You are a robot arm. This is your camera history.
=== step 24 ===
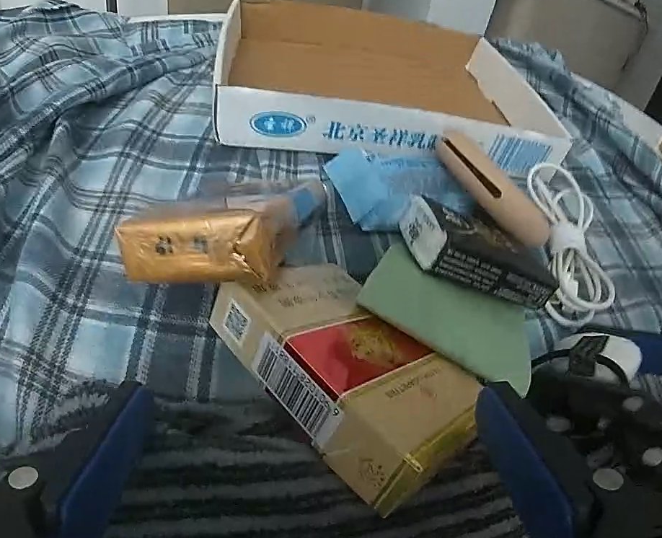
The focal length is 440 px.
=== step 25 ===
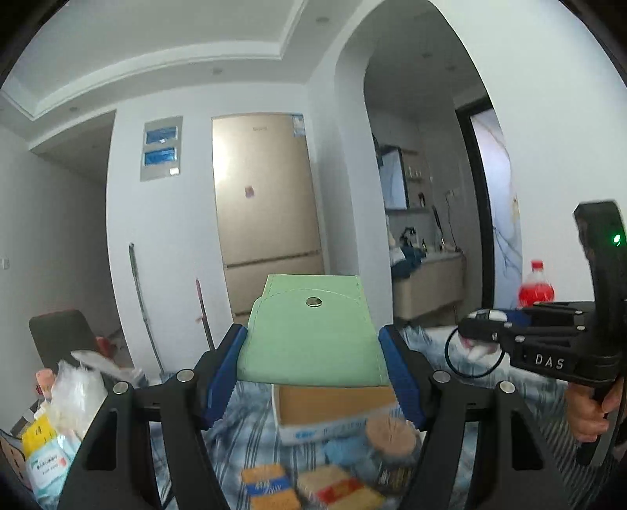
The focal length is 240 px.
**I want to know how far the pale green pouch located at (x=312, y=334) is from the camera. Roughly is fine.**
roughly 12cm

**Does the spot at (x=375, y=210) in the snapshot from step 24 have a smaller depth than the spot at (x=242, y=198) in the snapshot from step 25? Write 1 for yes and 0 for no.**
1

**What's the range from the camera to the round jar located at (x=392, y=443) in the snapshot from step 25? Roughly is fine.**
roughly 22cm

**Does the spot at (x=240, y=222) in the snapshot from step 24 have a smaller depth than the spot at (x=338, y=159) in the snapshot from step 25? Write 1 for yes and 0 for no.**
1

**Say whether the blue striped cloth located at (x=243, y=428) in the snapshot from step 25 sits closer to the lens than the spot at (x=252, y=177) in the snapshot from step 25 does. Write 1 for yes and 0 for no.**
1

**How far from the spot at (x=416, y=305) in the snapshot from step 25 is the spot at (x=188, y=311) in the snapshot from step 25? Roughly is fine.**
roughly 163cm

